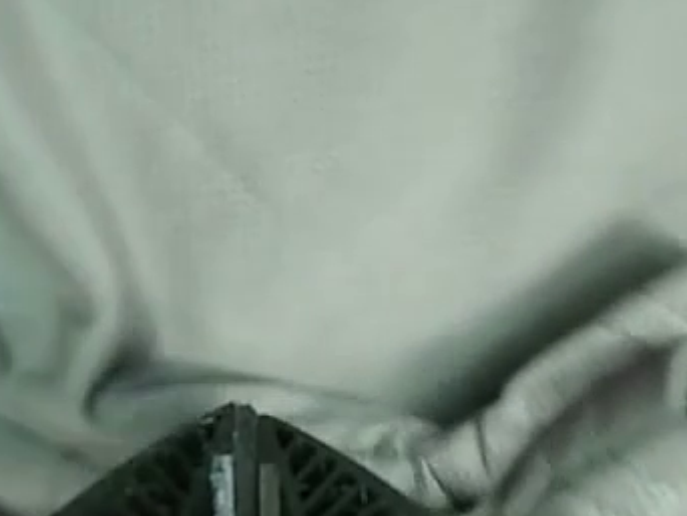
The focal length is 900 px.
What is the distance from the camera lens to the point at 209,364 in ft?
0.515

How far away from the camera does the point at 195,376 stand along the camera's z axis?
0.515 feet

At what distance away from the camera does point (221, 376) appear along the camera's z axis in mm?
158

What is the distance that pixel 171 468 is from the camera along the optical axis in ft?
0.384

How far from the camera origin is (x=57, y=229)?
0.459ft

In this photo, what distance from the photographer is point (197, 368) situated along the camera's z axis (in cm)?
15.7

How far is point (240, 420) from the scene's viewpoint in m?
0.128

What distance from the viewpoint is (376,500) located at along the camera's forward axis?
10.8 centimetres
